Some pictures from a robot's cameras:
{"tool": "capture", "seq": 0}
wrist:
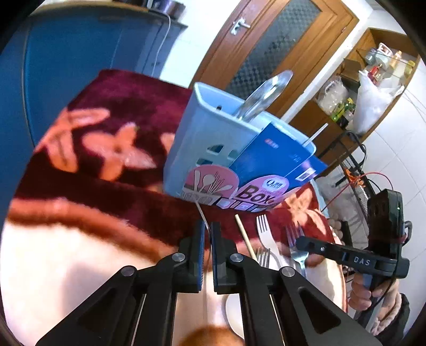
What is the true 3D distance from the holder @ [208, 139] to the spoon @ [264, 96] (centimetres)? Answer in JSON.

{"result_cm": 8.4}

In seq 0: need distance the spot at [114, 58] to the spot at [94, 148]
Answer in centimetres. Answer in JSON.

{"result_cm": 70.3}

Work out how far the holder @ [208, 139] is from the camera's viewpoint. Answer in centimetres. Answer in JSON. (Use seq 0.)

{"result_cm": 12.8}

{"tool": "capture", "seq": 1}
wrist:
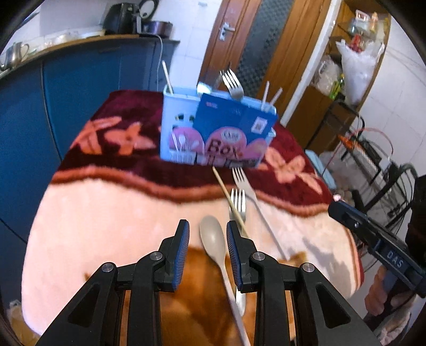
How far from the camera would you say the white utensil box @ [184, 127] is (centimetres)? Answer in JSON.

{"result_cm": 21.9}

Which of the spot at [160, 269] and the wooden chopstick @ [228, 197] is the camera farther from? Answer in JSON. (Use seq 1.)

{"result": "wooden chopstick @ [228, 197]"}

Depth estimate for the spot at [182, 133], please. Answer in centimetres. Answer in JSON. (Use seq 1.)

{"result_cm": 22.5}

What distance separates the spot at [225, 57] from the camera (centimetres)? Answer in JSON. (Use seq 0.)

{"result_cm": 102.7}

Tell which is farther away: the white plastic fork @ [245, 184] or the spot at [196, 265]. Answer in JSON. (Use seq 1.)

{"result": "white plastic fork @ [245, 184]"}

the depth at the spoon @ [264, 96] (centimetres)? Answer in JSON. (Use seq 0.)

{"result_cm": 15.0}

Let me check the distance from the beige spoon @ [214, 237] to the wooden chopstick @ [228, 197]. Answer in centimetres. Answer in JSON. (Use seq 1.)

{"result_cm": 6.7}

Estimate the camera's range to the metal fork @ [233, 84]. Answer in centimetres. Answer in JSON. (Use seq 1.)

{"result_cm": 24.5}

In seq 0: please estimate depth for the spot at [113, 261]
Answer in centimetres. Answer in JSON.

{"result_cm": 11.0}

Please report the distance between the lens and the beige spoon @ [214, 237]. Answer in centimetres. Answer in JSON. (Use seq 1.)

{"result_cm": 18.4}

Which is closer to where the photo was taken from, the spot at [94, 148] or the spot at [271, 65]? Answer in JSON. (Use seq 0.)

{"result": "spot at [94, 148]"}

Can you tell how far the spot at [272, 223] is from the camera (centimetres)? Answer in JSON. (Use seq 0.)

{"result_cm": 22.9}

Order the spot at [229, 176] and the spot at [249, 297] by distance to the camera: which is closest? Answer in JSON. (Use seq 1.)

{"result": "spot at [249, 297]"}

